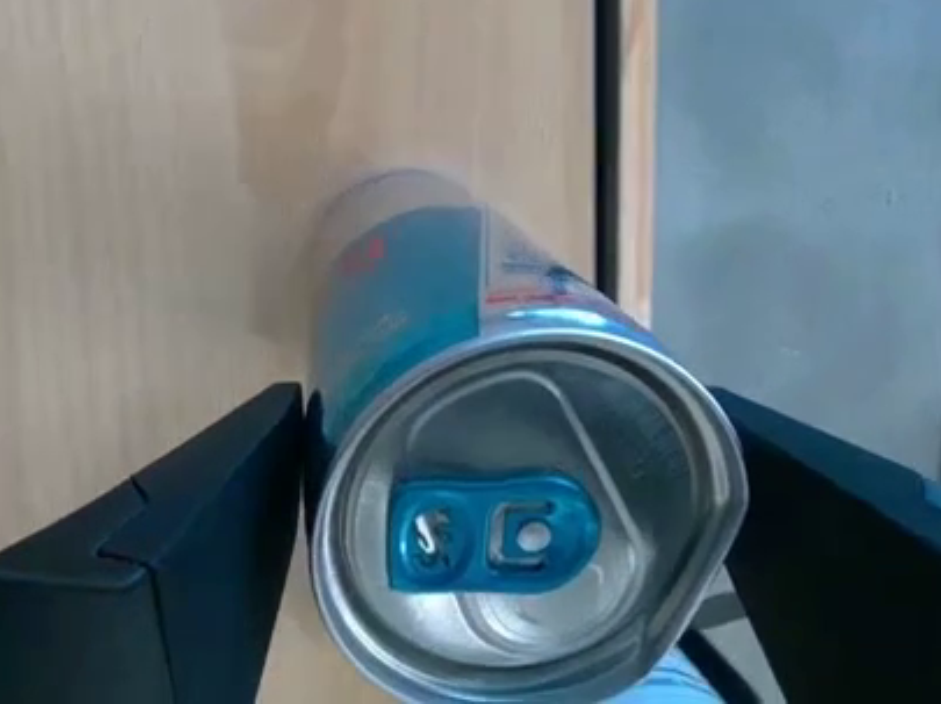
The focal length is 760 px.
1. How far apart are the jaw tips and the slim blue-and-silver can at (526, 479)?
28 millimeters.
